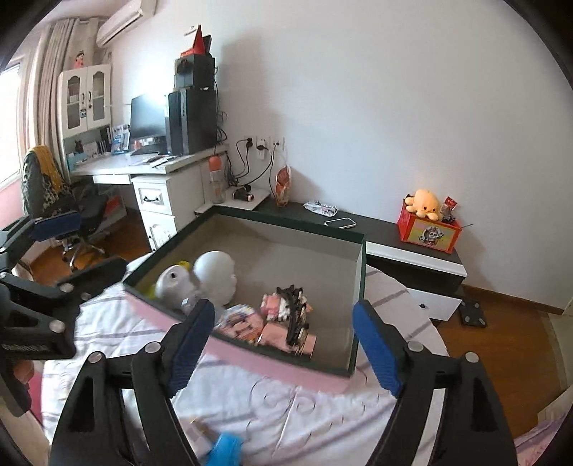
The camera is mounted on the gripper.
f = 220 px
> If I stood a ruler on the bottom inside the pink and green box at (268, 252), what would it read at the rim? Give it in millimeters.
50
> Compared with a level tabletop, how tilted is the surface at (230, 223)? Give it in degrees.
77
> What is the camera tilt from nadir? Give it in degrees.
58
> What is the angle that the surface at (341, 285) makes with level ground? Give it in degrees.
1
